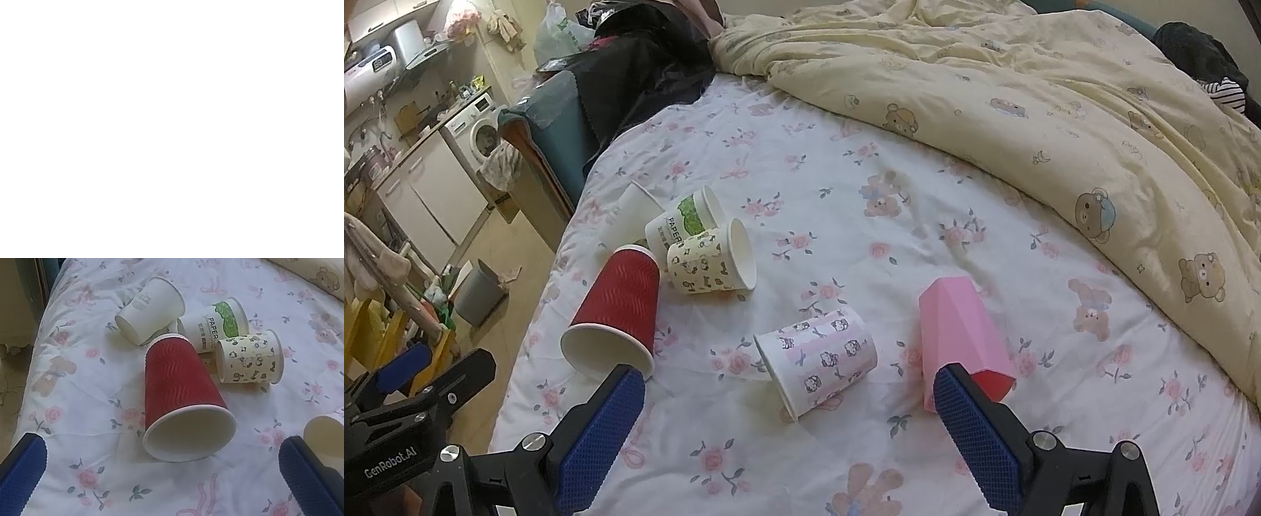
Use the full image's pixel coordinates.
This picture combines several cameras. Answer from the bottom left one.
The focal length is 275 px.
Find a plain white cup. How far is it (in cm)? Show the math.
Pixel: (149, 317)
Edges: (126, 338), (176, 288)
Size in the image = √((176 - 126)² + (338 - 288)²) = 71 px
Actual size ≈ 9.7 cm
Distance from the camera = focal length × actual size / size in the image = 275 × 9.7 / 71 = 37.6 cm
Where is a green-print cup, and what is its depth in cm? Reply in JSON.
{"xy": [216, 324], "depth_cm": 34.5}
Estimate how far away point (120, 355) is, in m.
0.363
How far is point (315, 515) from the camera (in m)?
0.071
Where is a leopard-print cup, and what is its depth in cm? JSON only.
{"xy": [250, 358], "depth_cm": 30.7}
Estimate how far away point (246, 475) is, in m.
0.262
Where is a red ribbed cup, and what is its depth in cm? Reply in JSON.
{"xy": [180, 398], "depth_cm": 23.2}
